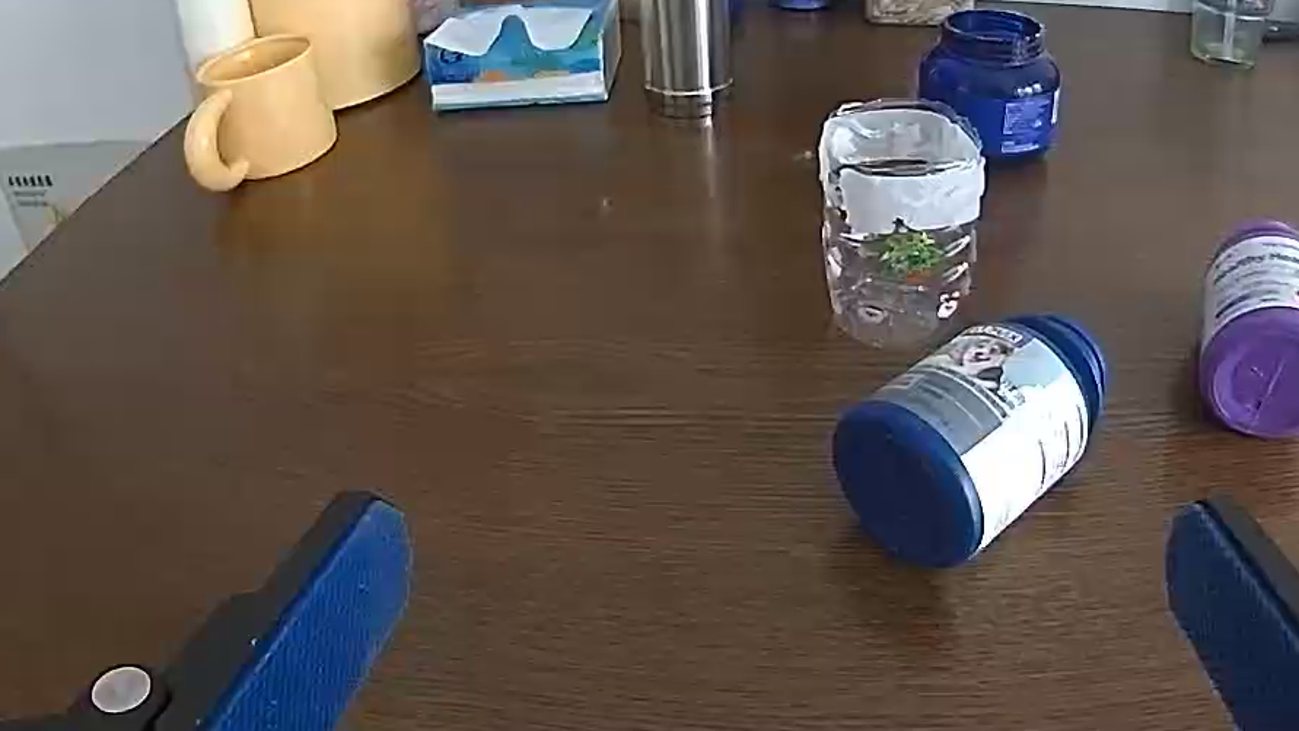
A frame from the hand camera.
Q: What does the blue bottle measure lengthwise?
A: 10.1 cm
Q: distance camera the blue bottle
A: 26.1 cm
